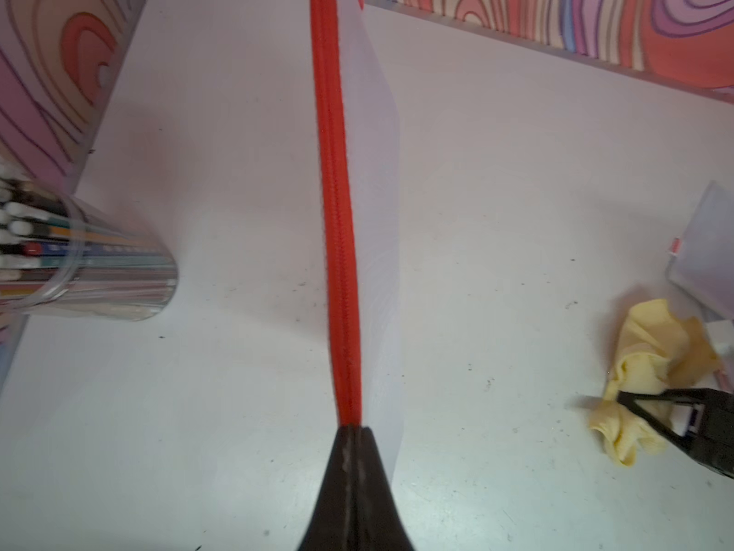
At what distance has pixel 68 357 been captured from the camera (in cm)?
30.3

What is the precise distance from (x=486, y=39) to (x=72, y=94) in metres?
0.561

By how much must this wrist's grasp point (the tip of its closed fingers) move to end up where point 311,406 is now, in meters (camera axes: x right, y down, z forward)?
(-0.055, 0.083, 0.236)

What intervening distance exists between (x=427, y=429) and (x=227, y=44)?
0.510 metres

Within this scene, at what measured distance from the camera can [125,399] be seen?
305 millimetres

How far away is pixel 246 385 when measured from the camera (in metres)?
0.325

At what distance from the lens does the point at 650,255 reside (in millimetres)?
433

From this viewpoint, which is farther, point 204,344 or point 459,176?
point 459,176

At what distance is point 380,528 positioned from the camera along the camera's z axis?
0.061 meters

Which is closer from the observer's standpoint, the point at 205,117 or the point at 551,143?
the point at 205,117

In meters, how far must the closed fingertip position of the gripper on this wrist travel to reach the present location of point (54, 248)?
0.212

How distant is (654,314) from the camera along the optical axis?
38.5cm

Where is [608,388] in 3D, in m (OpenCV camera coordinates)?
(0.286, 0.125, 0.383)

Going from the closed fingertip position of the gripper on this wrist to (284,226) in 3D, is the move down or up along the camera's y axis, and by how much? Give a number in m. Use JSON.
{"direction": "up", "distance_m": 0.105}

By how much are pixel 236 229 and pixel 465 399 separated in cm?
32.2

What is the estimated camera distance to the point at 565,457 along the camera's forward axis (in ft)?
1.205

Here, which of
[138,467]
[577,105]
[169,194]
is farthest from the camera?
[577,105]

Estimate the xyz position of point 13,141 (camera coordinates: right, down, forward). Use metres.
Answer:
(-0.375, -0.134, 0.304)

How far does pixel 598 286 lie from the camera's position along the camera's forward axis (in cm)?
41.2

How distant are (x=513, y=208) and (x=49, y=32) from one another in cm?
58.0

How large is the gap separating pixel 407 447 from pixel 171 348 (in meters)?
0.274

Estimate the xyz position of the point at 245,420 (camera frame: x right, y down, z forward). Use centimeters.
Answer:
(-12.9, 14.3, 31.9)

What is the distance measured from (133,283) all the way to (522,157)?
0.476m

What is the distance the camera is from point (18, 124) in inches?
12.05

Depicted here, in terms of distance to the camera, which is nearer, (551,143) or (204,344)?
(204,344)

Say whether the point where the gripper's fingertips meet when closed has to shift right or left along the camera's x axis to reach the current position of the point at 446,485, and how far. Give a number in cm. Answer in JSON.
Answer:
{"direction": "right", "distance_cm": 9.0}

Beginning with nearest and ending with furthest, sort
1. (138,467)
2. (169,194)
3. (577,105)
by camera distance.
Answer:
(138,467) < (169,194) < (577,105)
